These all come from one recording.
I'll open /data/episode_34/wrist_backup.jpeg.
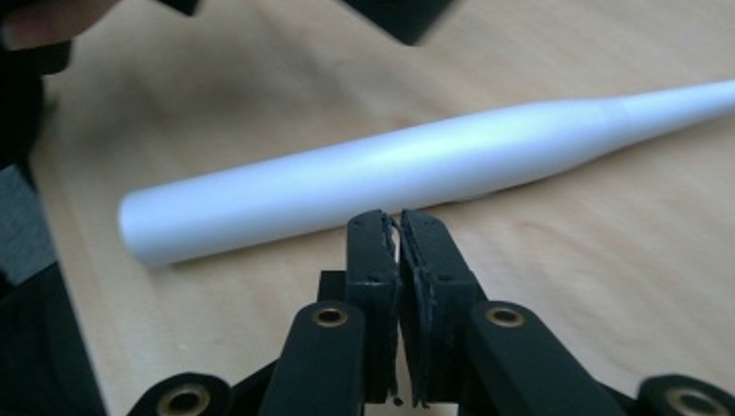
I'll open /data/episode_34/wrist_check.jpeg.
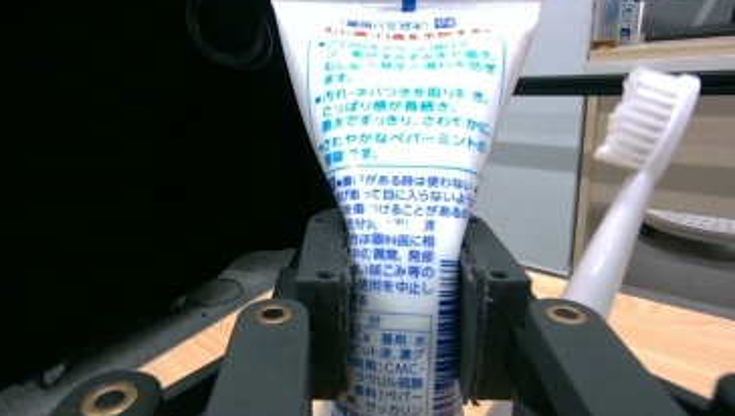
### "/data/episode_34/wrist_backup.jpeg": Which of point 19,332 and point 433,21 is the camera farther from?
point 19,332

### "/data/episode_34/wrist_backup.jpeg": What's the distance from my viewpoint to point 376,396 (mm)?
75

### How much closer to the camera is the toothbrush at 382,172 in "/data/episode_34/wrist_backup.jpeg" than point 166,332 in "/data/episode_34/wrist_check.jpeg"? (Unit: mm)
1247

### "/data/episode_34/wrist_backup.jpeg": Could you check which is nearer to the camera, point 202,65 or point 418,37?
point 418,37

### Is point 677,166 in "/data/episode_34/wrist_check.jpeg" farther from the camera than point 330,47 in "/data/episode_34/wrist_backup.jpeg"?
yes

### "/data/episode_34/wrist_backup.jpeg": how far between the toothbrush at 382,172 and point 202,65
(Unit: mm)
115

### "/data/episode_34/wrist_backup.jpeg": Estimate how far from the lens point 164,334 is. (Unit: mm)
133

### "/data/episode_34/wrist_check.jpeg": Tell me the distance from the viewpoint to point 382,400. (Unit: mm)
85

